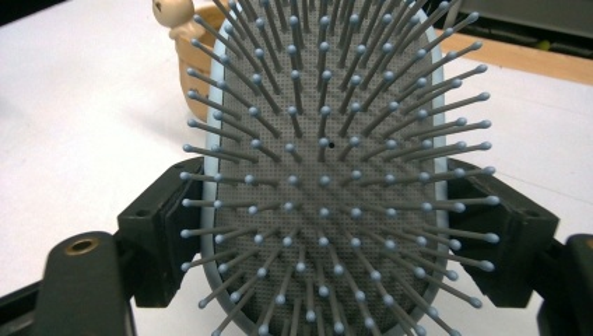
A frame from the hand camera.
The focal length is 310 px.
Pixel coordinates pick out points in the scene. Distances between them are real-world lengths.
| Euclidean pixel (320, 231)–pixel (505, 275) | 43 millimetres |
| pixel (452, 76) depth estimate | 300 millimetres |
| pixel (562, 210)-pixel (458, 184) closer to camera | Pixel (458, 184) |
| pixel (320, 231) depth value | 82 millimetres |
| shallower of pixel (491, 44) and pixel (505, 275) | Pixel (505, 275) |
